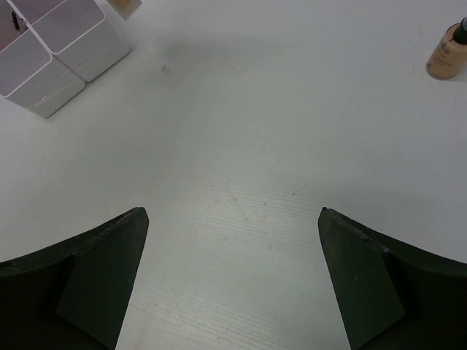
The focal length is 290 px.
Which side of the bottle at <448, 58> do I nudge, left or right, so it ends up closer to the middle of the image?
1) right 2) left
1
Suppose a sheet of paper hides the photo's left half. Would most of the bottle at <448, 58> be hidden?
1) no 2) yes
1
